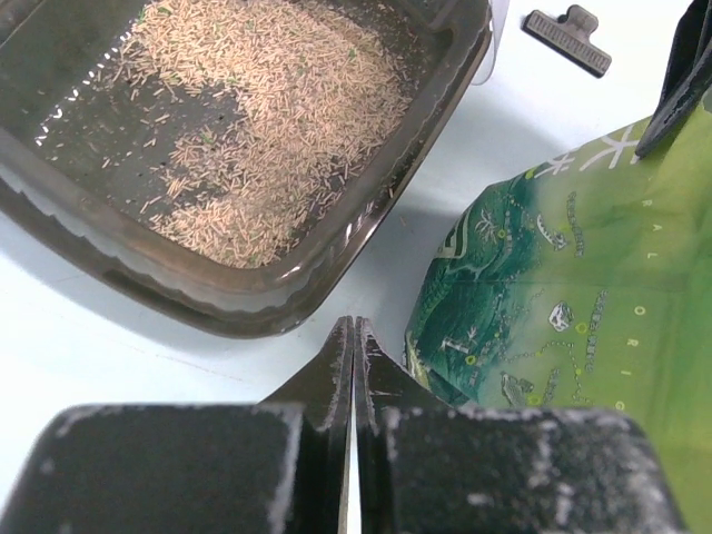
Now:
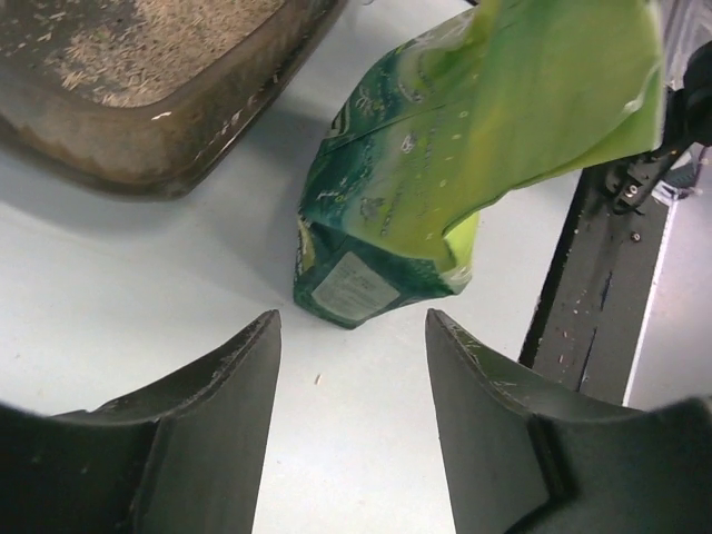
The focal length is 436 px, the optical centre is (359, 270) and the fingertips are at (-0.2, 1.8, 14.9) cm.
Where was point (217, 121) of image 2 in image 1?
[335, 253]
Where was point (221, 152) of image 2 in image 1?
[336, 281]
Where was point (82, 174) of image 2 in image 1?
[199, 315]
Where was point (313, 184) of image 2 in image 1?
[430, 318]
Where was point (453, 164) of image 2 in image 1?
[633, 384]
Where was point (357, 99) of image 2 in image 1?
[477, 221]
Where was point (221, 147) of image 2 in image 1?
[336, 276]
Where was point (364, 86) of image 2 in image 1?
[485, 209]
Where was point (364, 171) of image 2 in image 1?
[498, 329]
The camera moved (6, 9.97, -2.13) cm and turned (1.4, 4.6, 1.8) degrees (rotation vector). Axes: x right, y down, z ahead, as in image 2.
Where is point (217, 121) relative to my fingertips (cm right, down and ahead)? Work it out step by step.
Match in image 1: (335, 253)
Lens distortion: small
Corrected for the turn = (335, 253) rotated by (-1.4, -4.6, -1.8) degrees = (299, 265)
Disparity in y = 265 - 121 = 144 px
Pixels from centre = 265 - 270 = -5 px
Depth = (focal length × move down - pixels from centre × move ahead) / disparity = (436 × 9.97 - (-5) × (-2.13)) / 144 = (4346.92 - 10.65) / 144 = 4336.27 / 144 = 30.1 cm
Right of the camera = (x - centre x) × depth / focal length = (217 - 359) × 30.1 / 436 = -9.8 cm
Down from the camera = (y - centre y) × depth / focal length = (121 - 270) × 30.1 / 436 = -10.3 cm
Offset = (right, down, depth) - fingertips = (-9.8, -10.3, 30.1) - (-0.2, 1.8, 14.9) = (-9.6, -12.1, 15.2) cm
Between the fingers? no
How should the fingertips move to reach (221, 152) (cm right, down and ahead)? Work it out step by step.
Match in image 1: (336, 281)
Lens distortion: small
Corrected for the turn = (336, 281) rotated by (-1.4, -4.6, -1.8) degrees = (301, 293)
Disparity in y = 293 - 152 = 141 px
Pixels from centre = 293 - 270 = 23 px
Depth = (focal length × move down - pixels from centre × move ahead) / disparity = (436 × 9.97 - 23 × (-2.13)) / 141 = (4346.92 - (-48.99)) / 141 = 4395.91 / 141 = 31.2 cm
Right of the camera = (x - centre x) × depth / focal length = (221 - 359) × 31.2 / 436 = -9.9 cm
Down from the camera = (y - centre y) × depth / focal length = (152 - 270) × 31.2 / 436 = -8.4 cm
Offset = (right, down, depth) - fingertips = (-9.9, -8.4, 31.2) - (-0.2, 1.8, 14.9) = (-9.7, -10.2, 16.3) cm
Between the fingers? no
